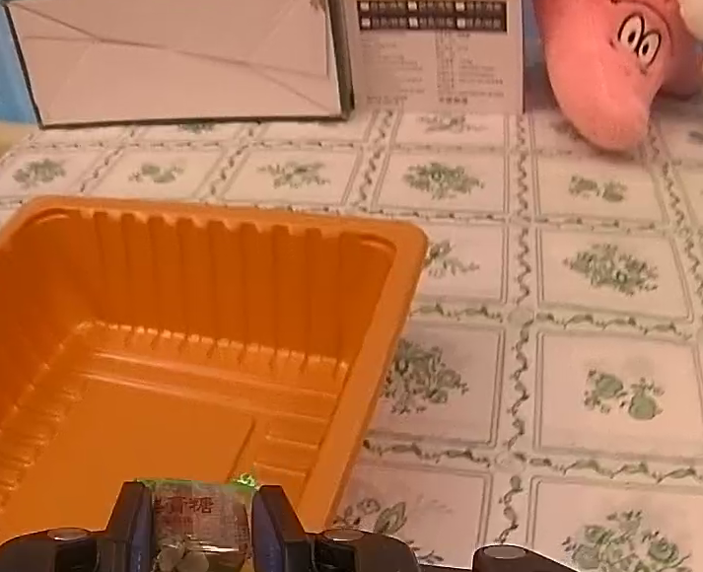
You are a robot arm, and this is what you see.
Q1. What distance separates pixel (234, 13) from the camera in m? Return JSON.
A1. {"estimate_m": 0.519}

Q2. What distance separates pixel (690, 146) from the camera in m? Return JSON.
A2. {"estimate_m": 0.502}

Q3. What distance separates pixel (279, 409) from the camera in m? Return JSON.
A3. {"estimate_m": 0.333}

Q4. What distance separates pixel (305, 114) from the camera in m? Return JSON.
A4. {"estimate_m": 0.561}

